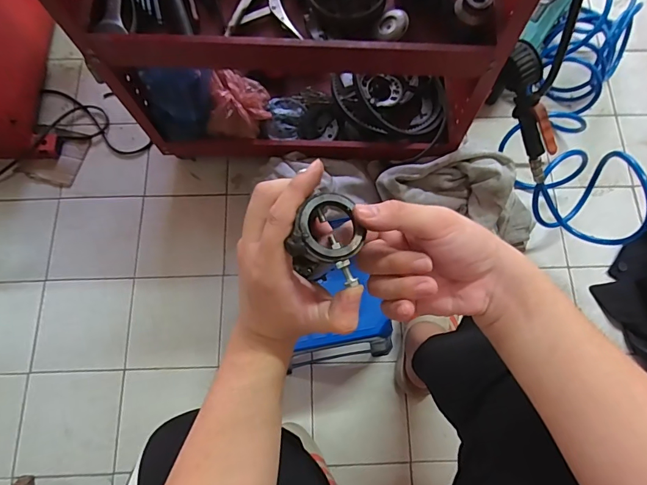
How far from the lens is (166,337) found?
36.98 inches

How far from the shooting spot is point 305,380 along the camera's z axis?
2.956 ft

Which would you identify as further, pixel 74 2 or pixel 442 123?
pixel 442 123

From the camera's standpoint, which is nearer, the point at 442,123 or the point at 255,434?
the point at 255,434

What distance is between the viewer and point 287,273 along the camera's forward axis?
29.4cm

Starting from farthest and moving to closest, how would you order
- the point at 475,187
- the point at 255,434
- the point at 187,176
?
1. the point at 187,176
2. the point at 475,187
3. the point at 255,434

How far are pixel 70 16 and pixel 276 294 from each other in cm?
61.2

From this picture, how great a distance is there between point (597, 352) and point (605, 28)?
1.046m

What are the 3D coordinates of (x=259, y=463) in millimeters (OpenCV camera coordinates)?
(-50, 172, 323)

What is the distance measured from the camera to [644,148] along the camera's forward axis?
1.064 meters

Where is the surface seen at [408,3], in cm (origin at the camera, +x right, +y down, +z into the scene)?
(15.0, -42.3, 73.9)

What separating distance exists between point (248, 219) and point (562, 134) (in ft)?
3.386

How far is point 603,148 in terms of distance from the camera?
107.1cm

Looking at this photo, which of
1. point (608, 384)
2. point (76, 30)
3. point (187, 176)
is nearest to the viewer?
point (608, 384)

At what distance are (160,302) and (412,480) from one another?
0.662m

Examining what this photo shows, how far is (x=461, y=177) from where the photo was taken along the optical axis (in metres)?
0.942

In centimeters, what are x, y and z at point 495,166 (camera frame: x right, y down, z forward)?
(37.7, -16.5, 90.3)

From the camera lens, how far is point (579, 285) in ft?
3.147

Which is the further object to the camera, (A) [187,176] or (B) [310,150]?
(A) [187,176]

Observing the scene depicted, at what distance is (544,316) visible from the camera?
0.976ft

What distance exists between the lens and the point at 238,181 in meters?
1.054

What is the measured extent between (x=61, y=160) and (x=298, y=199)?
1047 millimetres

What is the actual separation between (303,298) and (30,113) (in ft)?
3.707
